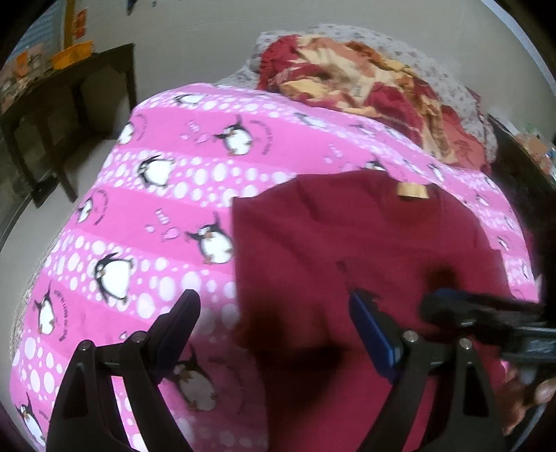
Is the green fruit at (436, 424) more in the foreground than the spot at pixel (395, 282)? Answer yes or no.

no green fruit in view

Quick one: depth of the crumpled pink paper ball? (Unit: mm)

no crumpled pink paper ball visible

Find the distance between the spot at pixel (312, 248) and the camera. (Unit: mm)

210 mm

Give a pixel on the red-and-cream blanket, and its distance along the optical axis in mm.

(365, 76), 512 mm

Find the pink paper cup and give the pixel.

not found

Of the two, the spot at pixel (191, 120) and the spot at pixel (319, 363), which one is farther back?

the spot at pixel (191, 120)

